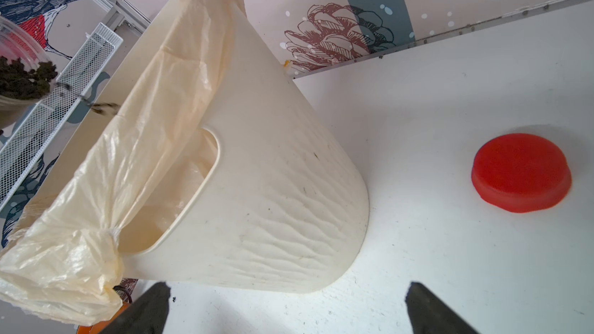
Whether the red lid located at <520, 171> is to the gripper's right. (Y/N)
Y

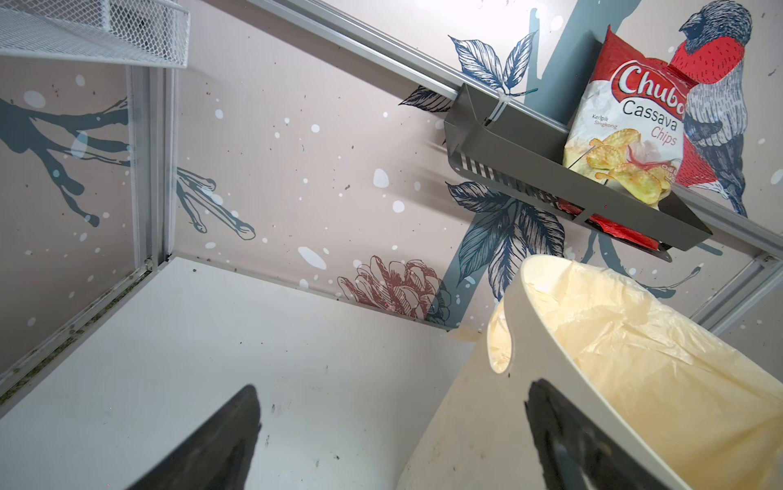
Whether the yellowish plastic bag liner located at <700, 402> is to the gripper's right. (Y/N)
Y

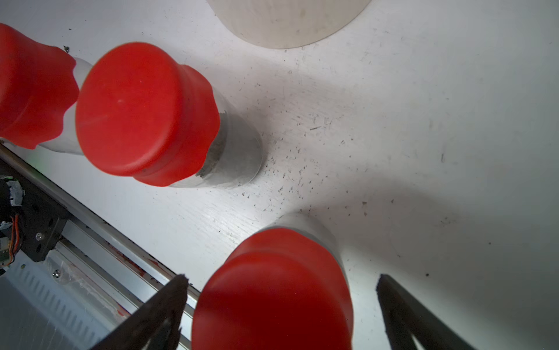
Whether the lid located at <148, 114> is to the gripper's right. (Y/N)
N

